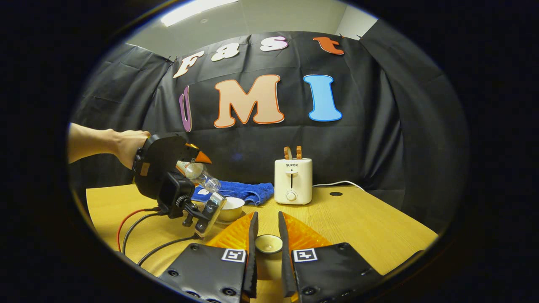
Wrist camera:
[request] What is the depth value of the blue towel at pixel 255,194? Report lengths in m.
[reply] 0.432 m
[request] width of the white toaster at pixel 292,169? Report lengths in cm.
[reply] 11.9 cm
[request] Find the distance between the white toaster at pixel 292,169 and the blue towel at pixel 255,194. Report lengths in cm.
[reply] 15.8 cm
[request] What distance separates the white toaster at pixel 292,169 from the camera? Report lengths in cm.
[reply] 40.1 cm
